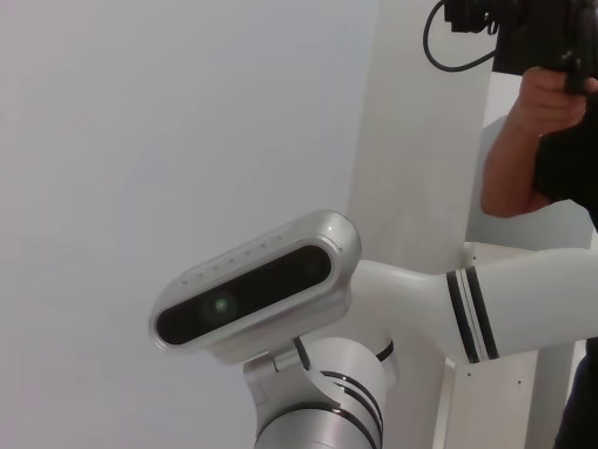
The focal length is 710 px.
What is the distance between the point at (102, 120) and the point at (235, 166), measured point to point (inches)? Roughly 5.6 in
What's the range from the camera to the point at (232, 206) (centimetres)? Roughly 75.8 cm
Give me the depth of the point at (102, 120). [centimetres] Roughly 74.7 cm
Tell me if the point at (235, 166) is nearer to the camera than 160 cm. Yes
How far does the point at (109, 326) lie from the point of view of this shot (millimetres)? Roughly 742 mm
